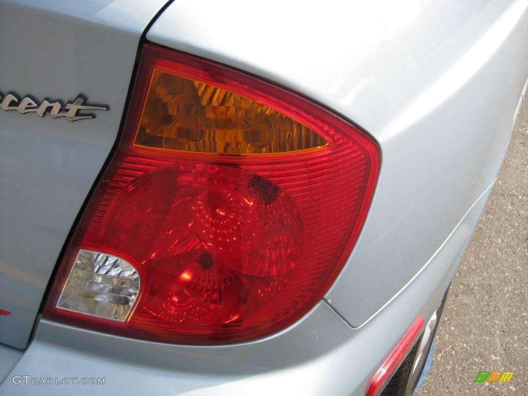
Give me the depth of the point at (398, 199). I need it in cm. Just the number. 80.0
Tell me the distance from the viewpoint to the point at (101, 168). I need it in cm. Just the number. 74.2
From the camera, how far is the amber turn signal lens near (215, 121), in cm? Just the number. 72.5
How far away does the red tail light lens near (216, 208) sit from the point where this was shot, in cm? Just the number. 76.1
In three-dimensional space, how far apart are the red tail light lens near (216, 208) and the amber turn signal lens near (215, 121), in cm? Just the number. 8.5
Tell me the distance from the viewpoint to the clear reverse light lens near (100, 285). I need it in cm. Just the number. 78.3
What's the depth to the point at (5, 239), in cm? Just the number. 77.7
